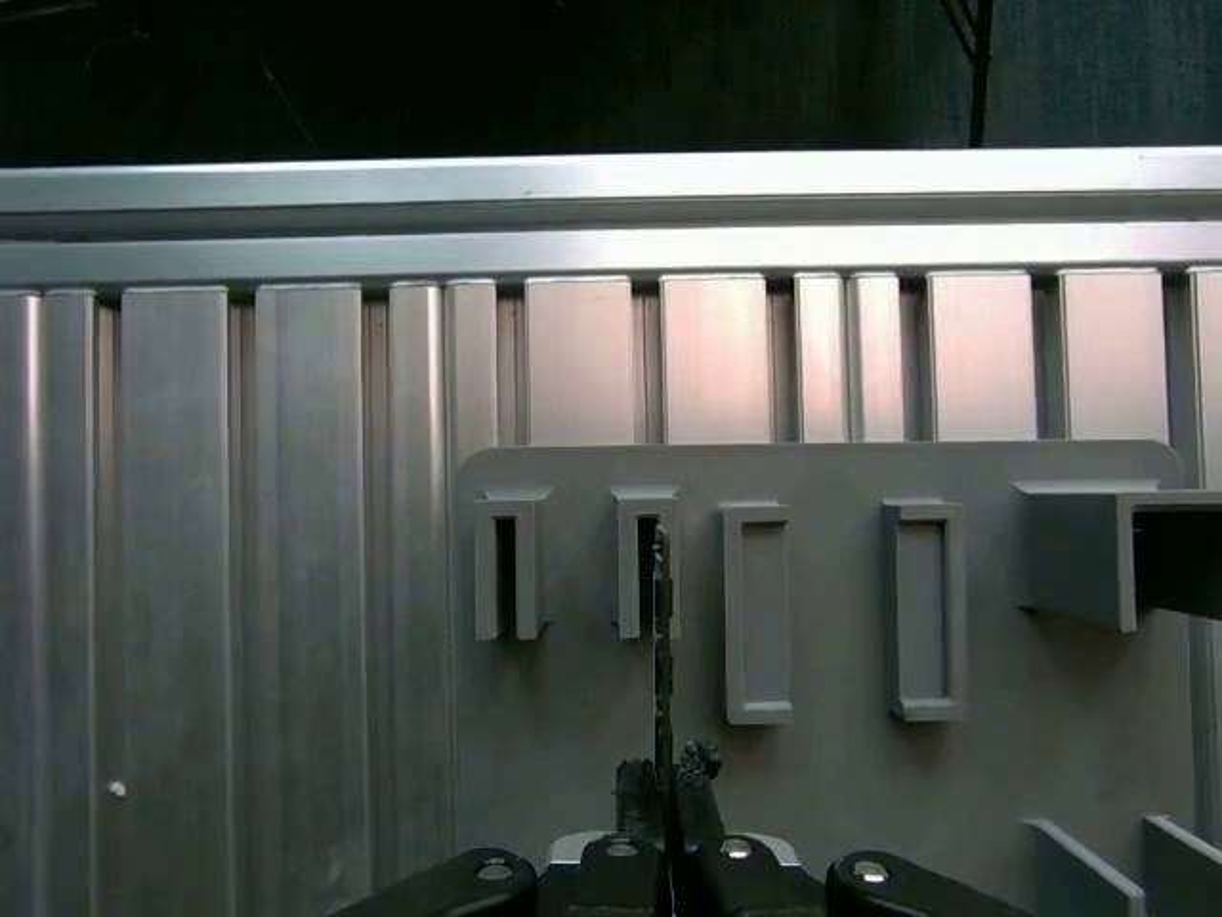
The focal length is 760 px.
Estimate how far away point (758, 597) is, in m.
0.204
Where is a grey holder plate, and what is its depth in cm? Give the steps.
Pixel: (881, 692)
Endpoints: (455, 661), (1187, 676)
Apparent span = √((1187 − 455)² + (676 − 661)²) = 732 px
Actual span ≈ 20.9 cm
Distance from the camera = focal length × actual span / apparent span = 760 × 20.9 / 732 = 21.7 cm
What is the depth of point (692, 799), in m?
0.137
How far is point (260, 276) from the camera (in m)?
0.219
